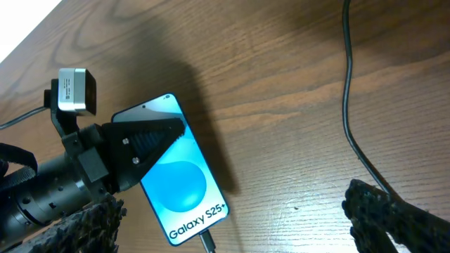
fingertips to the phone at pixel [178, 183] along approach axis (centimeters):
12.6
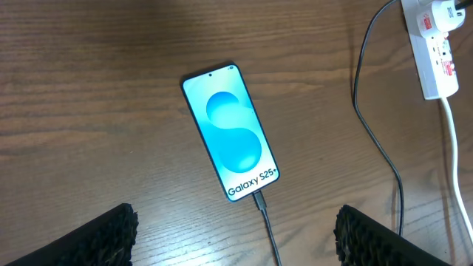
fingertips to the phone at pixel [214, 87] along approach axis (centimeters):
21.1
